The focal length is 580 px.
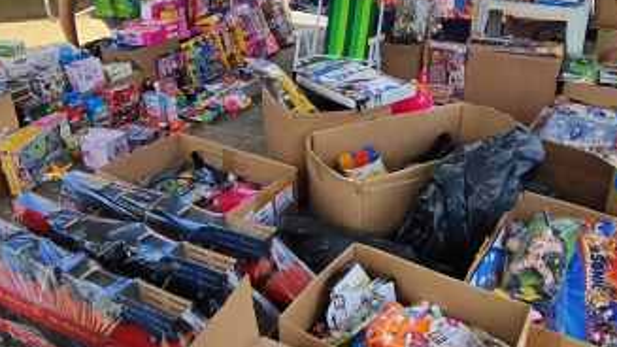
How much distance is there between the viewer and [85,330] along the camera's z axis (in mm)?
1917

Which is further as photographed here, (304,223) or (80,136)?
(80,136)

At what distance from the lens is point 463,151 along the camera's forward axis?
105 inches

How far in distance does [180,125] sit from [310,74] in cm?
103

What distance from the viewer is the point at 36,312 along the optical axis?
6.66ft

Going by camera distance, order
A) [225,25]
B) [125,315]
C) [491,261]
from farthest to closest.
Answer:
[225,25], [491,261], [125,315]

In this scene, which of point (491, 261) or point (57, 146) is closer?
point (491, 261)

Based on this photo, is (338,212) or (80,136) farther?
(80,136)

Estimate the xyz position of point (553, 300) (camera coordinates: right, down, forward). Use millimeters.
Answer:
(839, 431, 1974)

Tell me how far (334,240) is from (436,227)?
0.44 meters

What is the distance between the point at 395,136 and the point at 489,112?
1.72 ft

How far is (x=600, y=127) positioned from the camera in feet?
9.93

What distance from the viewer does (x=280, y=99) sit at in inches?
134

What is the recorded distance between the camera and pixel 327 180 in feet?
8.57

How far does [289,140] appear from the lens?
313 cm

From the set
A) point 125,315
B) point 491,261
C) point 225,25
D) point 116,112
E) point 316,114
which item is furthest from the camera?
point 225,25

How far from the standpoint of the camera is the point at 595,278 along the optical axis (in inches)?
79.3

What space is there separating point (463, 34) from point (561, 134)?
1712 millimetres

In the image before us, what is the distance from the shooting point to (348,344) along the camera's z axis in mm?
1878

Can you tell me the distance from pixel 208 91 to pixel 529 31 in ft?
8.42

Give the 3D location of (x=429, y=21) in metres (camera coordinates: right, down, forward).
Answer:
(0.98, -1.23, 4.55)

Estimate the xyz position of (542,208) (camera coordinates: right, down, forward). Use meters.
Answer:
(0.97, 0.14, 2.38)

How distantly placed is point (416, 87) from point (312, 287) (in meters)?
1.85
